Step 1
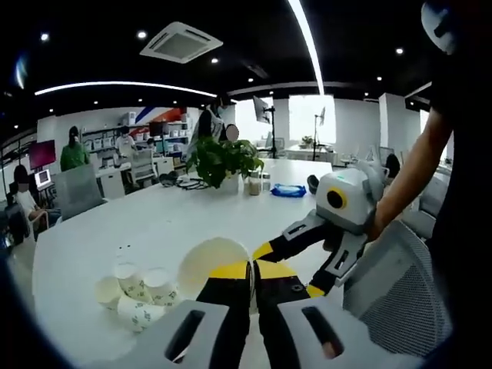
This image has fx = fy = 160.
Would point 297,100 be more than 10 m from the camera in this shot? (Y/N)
N
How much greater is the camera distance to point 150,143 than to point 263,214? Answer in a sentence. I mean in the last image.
Point 150,143 is more remote from the camera than point 263,214 by 3.21 m.
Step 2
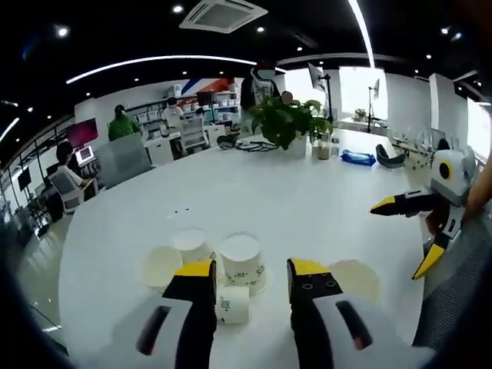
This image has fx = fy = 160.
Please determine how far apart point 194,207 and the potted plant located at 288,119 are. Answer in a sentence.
The 3D distance between point 194,207 and the potted plant located at 288,119 comes to 0.49 m.
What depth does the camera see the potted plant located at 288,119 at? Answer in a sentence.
As far as I can tell, the potted plant located at 288,119 is 0.62 m from the camera.
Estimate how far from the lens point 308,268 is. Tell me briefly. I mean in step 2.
The camera's distance to point 308,268 comes out to 0.08 m.
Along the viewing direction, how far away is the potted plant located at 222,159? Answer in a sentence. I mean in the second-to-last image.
The potted plant located at 222,159 appears at a camera distance of 0.73 m.
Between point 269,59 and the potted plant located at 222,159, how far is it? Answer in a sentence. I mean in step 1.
The straight-line distance between the potted plant located at 222,159 and point 269,59 is 3.76 m.
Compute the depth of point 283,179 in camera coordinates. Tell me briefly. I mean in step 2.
The range from the camera to point 283,179 is 0.55 m.
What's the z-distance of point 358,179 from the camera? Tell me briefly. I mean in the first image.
The depth at point 358,179 is 0.15 m.
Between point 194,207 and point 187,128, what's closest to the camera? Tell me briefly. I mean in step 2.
Depth-wise, of point 194,207 and point 187,128, the nearer is point 194,207.
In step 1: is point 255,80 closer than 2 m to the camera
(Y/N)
N
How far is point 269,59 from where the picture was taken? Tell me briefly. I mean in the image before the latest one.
The camera's distance to point 269,59 comes out to 3.05 m.
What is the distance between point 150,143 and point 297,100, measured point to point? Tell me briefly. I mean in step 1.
Straight-line distance, point 150,143 to point 297,100: 5.04 m.
